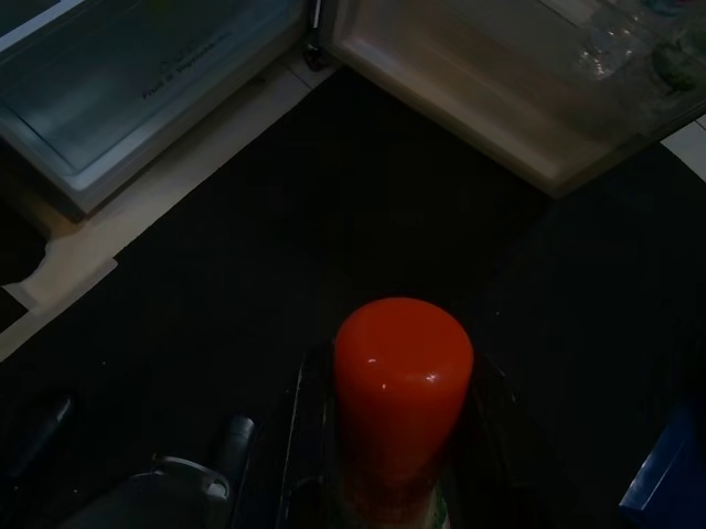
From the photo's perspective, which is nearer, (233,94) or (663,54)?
(663,54)

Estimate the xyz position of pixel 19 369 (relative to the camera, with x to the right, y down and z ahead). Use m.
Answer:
(-0.389, 0.131, 0.522)

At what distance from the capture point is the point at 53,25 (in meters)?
0.37

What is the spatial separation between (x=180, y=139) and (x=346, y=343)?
641 millimetres

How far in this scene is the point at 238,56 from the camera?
1.957 ft

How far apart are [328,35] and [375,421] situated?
25.47 inches

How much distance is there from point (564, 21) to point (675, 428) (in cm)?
61.0

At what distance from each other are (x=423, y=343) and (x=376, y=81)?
0.62 m

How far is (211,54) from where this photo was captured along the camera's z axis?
22.36 inches

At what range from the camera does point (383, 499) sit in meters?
0.09

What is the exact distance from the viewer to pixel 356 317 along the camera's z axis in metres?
0.08

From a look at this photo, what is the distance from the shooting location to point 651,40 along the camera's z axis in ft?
1.00

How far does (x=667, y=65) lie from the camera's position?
30.9 cm

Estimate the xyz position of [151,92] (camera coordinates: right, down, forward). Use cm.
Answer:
(-24.1, -19.8, 53.6)

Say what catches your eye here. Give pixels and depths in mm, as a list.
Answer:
- orange-capped bottle (402, 386): 69 mm
- dark mat (222, 276): 614 mm

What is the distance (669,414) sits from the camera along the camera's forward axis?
65.9 centimetres

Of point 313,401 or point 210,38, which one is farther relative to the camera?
point 210,38

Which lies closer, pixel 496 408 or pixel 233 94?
pixel 496 408
